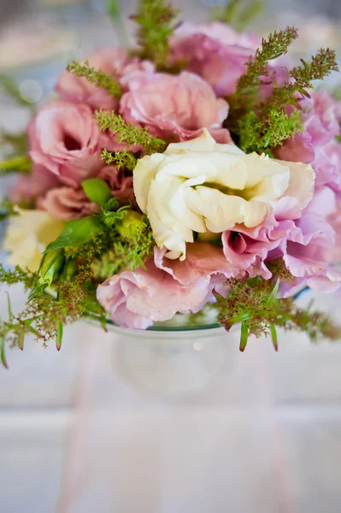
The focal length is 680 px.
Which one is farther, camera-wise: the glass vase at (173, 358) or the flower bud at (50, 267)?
the glass vase

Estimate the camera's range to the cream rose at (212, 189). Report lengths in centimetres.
33.1 centimetres

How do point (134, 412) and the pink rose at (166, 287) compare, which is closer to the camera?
the pink rose at (166, 287)

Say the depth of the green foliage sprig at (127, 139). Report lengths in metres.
0.330 metres

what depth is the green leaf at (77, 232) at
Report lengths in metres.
0.345 metres

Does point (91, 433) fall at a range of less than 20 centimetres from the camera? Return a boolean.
false

